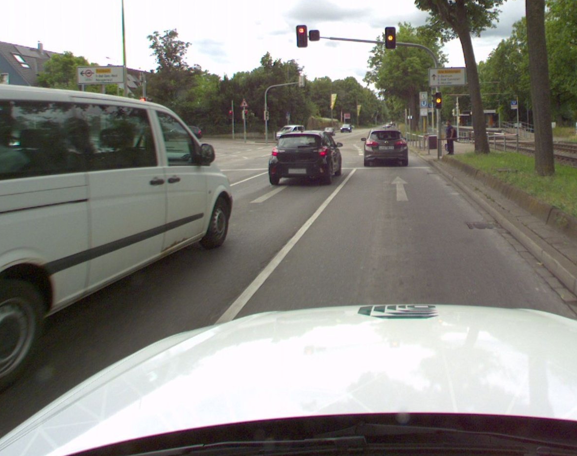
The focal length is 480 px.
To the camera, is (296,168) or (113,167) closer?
(113,167)

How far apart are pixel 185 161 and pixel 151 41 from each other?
183ft

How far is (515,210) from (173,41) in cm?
5530

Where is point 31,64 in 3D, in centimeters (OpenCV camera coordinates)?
(-3366, -2195, 6919)

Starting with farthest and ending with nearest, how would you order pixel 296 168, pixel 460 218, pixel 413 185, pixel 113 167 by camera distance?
pixel 296 168, pixel 413 185, pixel 460 218, pixel 113 167

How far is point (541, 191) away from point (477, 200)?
69.2 inches

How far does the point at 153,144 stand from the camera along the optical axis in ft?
16.5

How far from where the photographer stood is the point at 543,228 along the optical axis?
5.79 metres

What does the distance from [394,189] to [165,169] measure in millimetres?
7198

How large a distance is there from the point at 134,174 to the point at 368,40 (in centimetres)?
1959

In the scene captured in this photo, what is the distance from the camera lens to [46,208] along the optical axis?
11.9 feet

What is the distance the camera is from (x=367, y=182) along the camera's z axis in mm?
13304

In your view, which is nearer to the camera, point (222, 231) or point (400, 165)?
point (222, 231)

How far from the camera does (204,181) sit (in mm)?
6087

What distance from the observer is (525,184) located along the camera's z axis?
8363mm

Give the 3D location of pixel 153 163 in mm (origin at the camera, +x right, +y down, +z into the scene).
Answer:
(-1268, -640, 4988)

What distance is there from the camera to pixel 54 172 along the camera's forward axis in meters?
3.66

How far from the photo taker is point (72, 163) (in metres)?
3.96

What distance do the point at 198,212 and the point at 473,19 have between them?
49.6 feet

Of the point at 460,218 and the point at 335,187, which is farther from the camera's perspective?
the point at 335,187

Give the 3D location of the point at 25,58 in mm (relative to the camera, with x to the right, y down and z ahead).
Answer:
(-34482, -22800, 69334)

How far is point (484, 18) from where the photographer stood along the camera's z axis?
50.5ft

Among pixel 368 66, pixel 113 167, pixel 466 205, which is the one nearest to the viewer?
pixel 113 167
